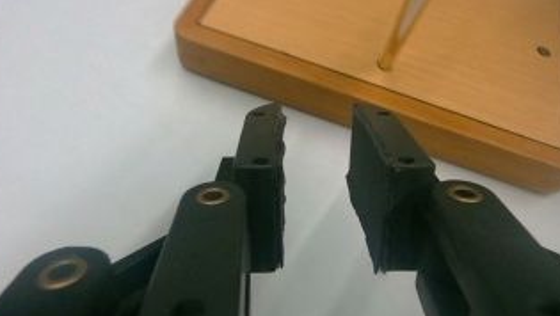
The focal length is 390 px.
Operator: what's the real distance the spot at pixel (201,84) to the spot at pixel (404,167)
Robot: 115 mm
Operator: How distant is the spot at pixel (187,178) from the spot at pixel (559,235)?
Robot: 147 mm
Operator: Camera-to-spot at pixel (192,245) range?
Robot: 64 mm
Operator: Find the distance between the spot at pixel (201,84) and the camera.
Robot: 167 mm
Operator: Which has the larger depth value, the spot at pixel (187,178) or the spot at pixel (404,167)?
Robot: The spot at pixel (187,178)
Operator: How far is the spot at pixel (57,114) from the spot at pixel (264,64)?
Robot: 83 mm
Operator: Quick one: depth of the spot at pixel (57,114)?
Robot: 153 mm
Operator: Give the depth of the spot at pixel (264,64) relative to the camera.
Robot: 149 mm
